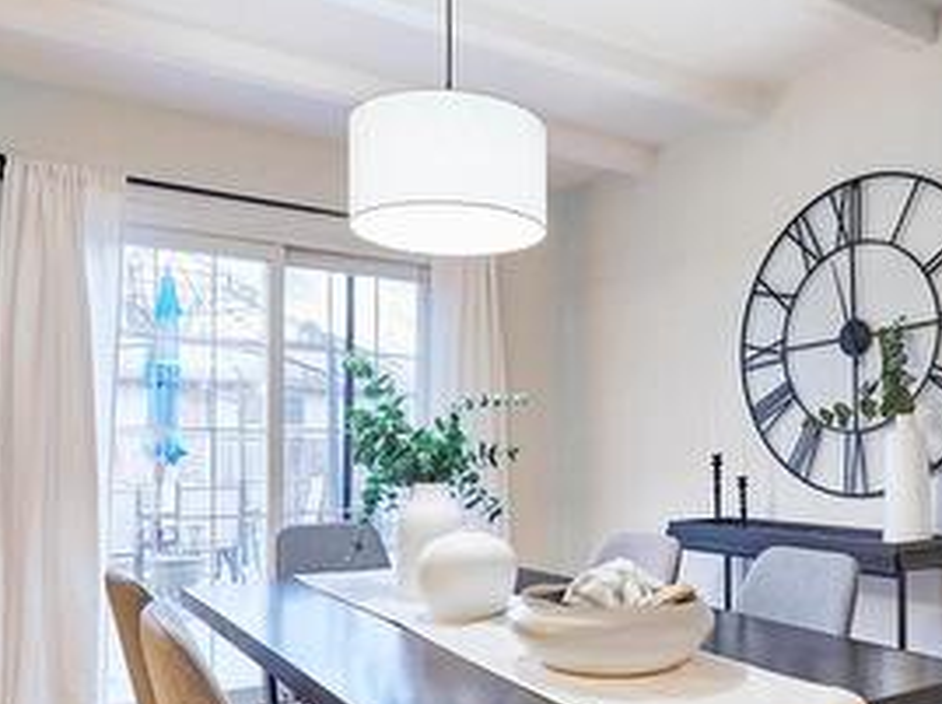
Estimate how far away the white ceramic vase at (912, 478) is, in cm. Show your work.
Opposite edges: (908, 413), (908, 542)
True size ≈ 35.6 cm
Size in pixels = 542 - 413 = 129 px
Focal length ≈ 900 px
Depth = focal length × true size / size in pixels = 900 × 35.6 / 129 = 248.4 cm
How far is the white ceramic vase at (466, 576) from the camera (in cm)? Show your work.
Opposite edges: (415, 576), (516, 576)
True size ≈ 21.8 cm
Size in pixels = 516 - 415 = 101 px
Depth = focal length × true size / size in pixels = 900 × 21.8 / 101 = 194.3 cm
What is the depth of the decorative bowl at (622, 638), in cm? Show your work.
Opposite edges: (507, 617), (709, 637)
True size ≈ 33.0 cm
Size in pixels = √((709 - 507)² + (637 - 617)²) = 203 px
Depth = focal length × true size / size in pixels = 900 × 33.0 / 203 = 146.3 cm
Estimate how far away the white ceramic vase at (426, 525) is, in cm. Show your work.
Opposite edges: (459, 499), (398, 583)
True size ≈ 24.7 cm
Size in pixels = √((459 - 398)² + (583 - 499)²) = 104 px
Depth = focal length × true size / size in pixels = 900 × 24.7 / 104 = 213.8 cm
